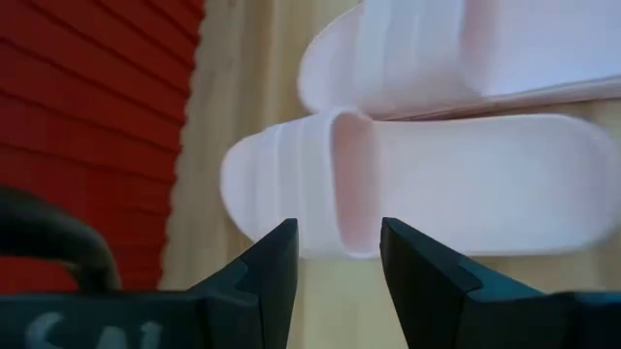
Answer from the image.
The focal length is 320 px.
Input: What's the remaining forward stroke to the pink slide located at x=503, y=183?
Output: 6.5 centimeters.
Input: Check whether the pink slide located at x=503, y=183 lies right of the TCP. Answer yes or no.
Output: Yes.
